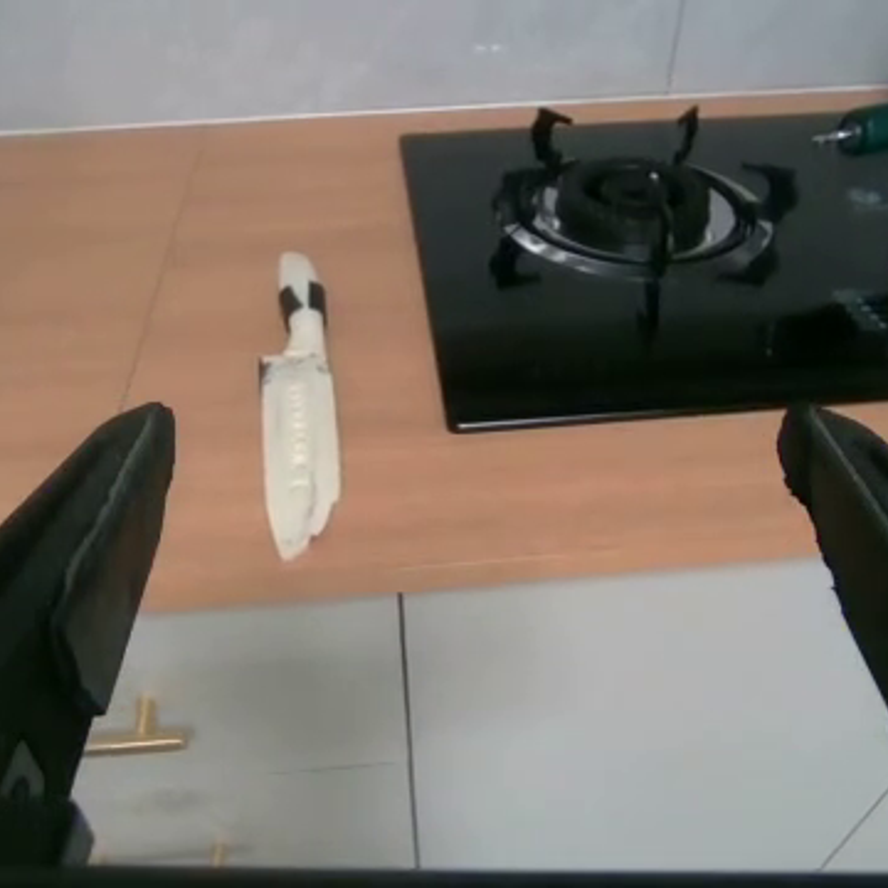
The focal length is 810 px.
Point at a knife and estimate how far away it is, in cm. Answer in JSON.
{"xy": [297, 445], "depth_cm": 41.5}
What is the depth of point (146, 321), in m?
0.51
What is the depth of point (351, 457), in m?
0.42
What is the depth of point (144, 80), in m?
0.77
